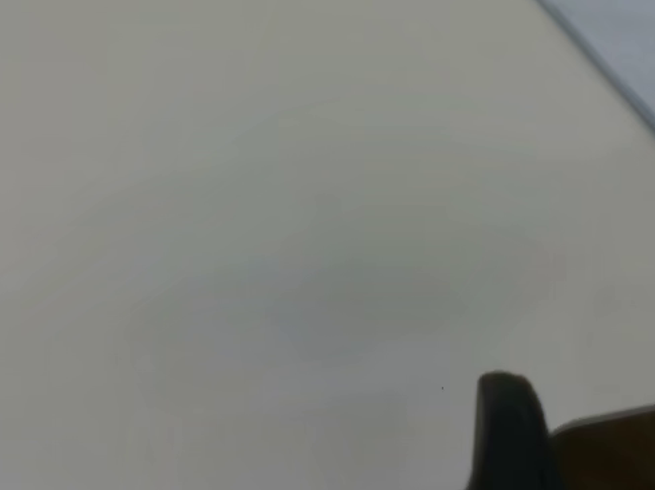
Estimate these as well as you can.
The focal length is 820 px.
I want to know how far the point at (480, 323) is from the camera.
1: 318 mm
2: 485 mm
2
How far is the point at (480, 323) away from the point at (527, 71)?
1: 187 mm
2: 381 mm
1
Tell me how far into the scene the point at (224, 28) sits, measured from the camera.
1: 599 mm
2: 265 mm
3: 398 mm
1
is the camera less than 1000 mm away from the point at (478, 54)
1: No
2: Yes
2
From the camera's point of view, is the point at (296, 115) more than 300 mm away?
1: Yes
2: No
1
